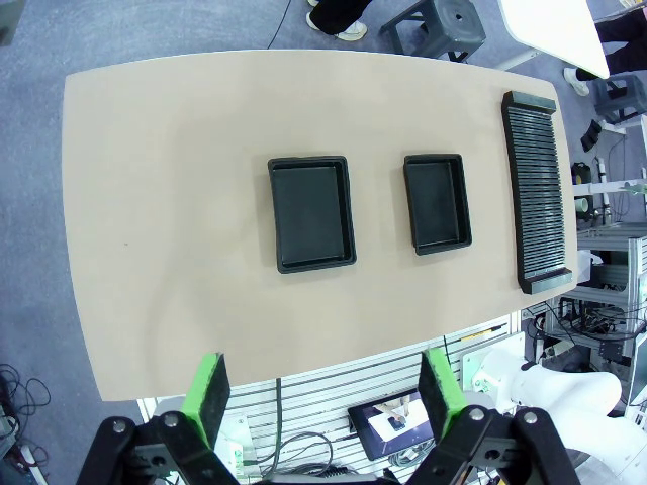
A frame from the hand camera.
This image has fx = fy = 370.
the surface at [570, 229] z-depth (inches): 33
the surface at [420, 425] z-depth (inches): 31
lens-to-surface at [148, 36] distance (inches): 50
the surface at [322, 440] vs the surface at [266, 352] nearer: surface at [266, 352]
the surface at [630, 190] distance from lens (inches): 48
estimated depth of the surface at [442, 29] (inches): 50
